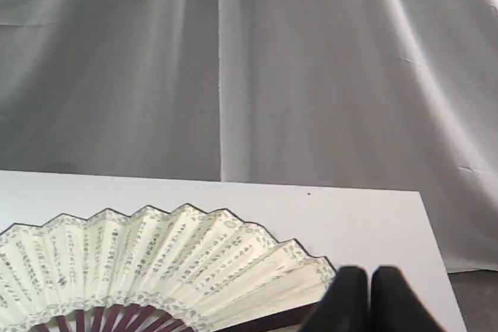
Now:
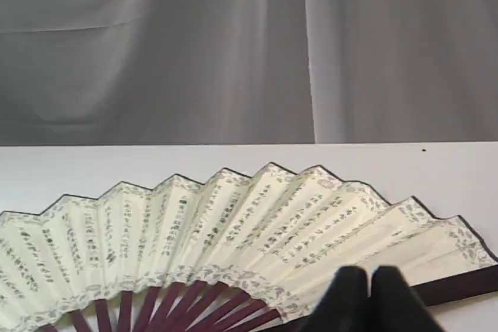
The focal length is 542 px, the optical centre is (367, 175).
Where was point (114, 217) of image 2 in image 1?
[59, 246]
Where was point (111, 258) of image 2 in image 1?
[63, 282]
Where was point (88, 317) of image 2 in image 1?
[51, 329]
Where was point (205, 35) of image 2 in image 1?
[120, 44]
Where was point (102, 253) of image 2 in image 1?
[54, 277]
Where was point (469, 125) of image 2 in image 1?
[358, 146]
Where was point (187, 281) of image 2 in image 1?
[124, 303]
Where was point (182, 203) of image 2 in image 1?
[114, 235]
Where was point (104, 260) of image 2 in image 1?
[57, 284]
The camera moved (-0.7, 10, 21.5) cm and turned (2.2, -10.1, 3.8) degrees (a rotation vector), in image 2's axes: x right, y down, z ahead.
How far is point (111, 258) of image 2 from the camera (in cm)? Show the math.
Match in image 1: (63, 282)
Lens distortion: small
Without the rotation = (63, 282) rotated by (-2.2, 10.1, -3.8) degrees = (184, 310)
Shift in x = 184 - 111 = 73 px
Pixels from centre = 184 - 367 = -183 px
Depth = (focal length * move right - pixels from centre * move ahead) / shift = (542 * (-0.7) - (-183) * 21.5) / 73 = (-379.4 - (-3934.5)) / 73 = 3555.1 / 73 = 48.7 cm
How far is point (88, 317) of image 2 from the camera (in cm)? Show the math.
Match in image 1: (51, 329)
Lens distortion: small
Without the rotation = (51, 329) rotated by (-2.2, 10.1, -3.8) degrees = (176, 355)
Shift in x = 176 - 88 = 88 px
Pixels from centre = 176 - 367 = -191 px
Depth = (focal length * move right - pixels from centre * move ahead) / shift = (542 * (-0.7) - (-191) * 21.5) / 88 = (-379.4 - (-4106.5)) / 88 = 3727.1 / 88 = 42.4 cm
